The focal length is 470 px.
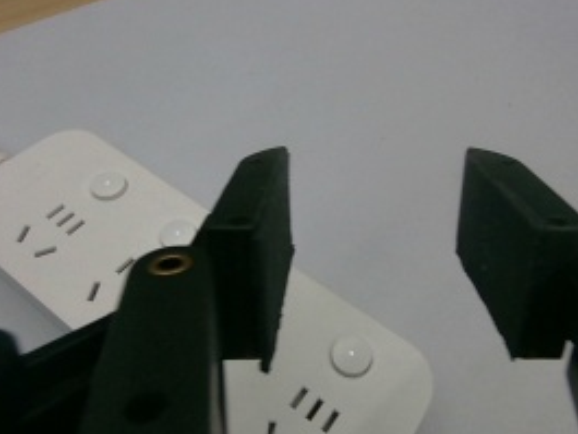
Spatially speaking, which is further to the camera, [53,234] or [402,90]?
[402,90]

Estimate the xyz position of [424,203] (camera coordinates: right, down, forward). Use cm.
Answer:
(7.2, -0.7, 24.5)

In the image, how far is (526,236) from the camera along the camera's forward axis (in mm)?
77

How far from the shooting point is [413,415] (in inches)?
5.99

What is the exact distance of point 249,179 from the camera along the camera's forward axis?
0.099m

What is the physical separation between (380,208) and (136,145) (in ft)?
0.461

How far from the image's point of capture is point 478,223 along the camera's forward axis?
0.314ft

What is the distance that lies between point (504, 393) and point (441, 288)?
5.2cm

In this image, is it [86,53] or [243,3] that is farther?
[243,3]

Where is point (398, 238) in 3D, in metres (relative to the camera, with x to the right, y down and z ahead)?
(0.055, 0.011, 0.232)

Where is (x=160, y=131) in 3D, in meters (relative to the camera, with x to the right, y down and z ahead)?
(-0.073, -0.049, 0.279)

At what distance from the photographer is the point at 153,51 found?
1.073 feet

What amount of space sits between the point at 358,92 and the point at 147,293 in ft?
0.832

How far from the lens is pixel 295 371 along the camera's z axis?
0.535ft

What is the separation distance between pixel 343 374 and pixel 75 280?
106 millimetres

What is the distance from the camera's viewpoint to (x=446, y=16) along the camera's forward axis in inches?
13.98

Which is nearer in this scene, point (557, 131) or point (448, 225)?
point (448, 225)

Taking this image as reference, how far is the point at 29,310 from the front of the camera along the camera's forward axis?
0.214 metres

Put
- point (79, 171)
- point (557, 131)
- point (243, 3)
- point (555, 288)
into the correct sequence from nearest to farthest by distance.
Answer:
1. point (555, 288)
2. point (79, 171)
3. point (557, 131)
4. point (243, 3)

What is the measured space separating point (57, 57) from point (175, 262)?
0.972 feet

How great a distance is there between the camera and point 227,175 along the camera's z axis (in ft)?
0.849

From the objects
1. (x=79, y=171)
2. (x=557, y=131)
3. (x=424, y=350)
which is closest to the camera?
(x=424, y=350)

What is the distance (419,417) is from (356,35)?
0.271 metres
